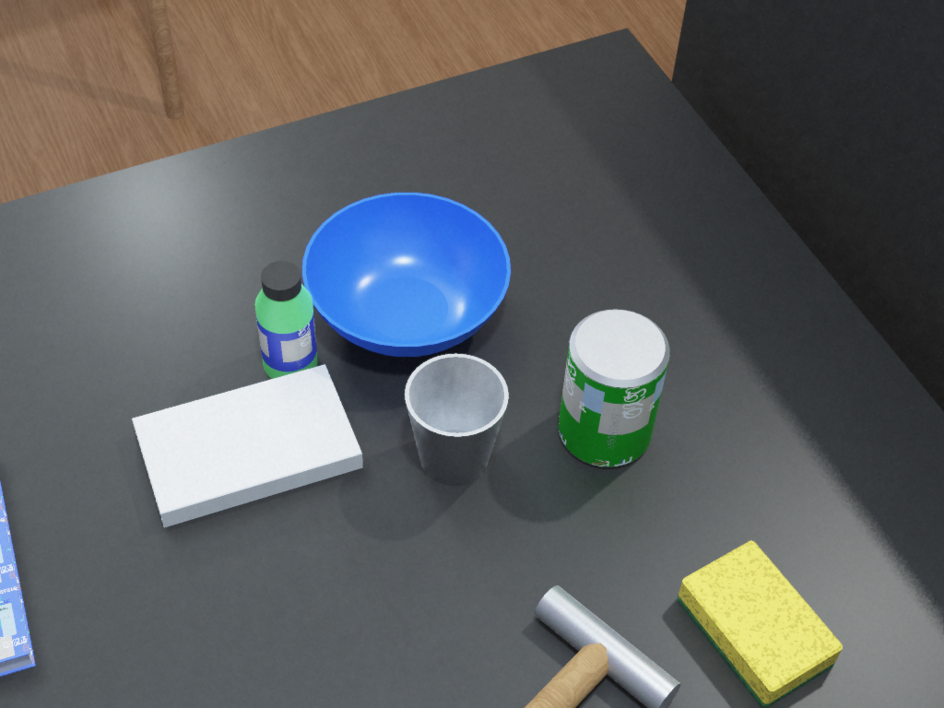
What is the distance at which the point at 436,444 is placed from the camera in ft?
3.38

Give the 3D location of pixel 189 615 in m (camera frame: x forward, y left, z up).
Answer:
(1.006, 0.202, -0.187)

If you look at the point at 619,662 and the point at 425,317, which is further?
the point at 425,317

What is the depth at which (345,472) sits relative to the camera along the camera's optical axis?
108.5 cm

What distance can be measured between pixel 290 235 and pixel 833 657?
1.905 ft

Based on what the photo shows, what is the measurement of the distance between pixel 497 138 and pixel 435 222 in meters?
0.16

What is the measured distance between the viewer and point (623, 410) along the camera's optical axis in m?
1.03

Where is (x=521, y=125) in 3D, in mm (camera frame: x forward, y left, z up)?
(1340, -47, 217)

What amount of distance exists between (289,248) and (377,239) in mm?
82

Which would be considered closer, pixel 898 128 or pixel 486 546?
pixel 486 546

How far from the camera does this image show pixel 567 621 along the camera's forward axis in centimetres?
98.6

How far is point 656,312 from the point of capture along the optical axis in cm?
119.9

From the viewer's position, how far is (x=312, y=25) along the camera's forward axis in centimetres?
236.5

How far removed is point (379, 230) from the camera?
120.8 cm

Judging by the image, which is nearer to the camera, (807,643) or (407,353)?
(807,643)

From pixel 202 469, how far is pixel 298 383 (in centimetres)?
10.6

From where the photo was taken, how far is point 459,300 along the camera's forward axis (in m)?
1.19
